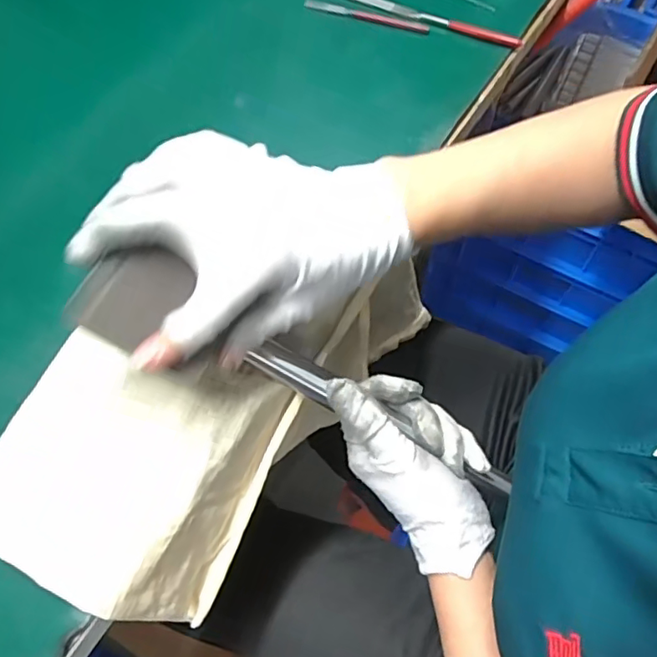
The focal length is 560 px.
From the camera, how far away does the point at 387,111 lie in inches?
18.18

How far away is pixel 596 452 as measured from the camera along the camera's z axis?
0.750 ft

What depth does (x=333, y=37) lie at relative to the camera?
480 millimetres

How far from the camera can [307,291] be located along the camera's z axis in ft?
0.936

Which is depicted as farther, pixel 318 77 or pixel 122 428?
pixel 318 77

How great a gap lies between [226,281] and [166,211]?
0.136ft

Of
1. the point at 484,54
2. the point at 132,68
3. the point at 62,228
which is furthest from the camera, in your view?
the point at 132,68

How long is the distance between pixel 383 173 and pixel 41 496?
252 mm

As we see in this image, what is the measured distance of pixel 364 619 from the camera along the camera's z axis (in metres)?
0.415

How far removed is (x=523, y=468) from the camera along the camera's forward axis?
26.4 centimetres

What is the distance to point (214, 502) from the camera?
1.033 feet

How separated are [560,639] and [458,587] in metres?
0.105

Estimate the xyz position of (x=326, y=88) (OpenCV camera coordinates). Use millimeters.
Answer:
(0, -194, 473)

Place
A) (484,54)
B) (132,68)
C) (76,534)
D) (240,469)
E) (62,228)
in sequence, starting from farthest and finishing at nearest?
(132,68), (484,54), (62,228), (240,469), (76,534)

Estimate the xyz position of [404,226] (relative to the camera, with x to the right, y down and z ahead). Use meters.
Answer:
(0.041, -0.052, 0.299)

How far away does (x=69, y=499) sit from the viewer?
0.299 meters

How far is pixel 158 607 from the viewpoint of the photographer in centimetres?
30.0

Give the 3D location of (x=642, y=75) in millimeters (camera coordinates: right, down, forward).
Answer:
(321, -255, 572)

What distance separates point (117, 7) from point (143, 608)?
518 millimetres

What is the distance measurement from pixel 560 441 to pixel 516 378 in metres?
0.276

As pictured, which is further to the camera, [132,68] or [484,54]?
[132,68]

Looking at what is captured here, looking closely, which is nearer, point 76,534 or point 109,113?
point 76,534

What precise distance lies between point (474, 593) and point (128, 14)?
566 millimetres
